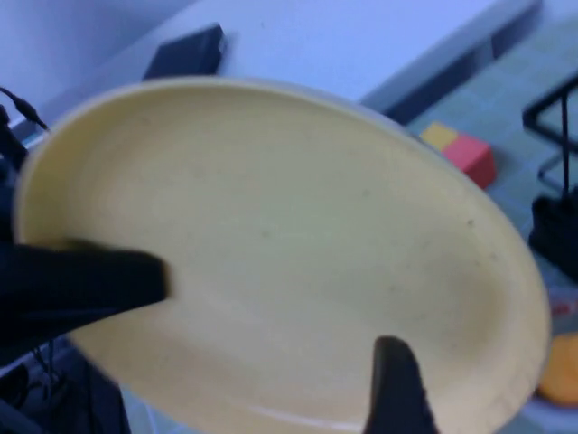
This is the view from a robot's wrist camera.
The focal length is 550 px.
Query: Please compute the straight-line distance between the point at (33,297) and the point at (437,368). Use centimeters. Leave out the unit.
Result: 14.2
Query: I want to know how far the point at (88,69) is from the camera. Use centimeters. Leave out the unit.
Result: 110.6
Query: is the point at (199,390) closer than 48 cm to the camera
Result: Yes
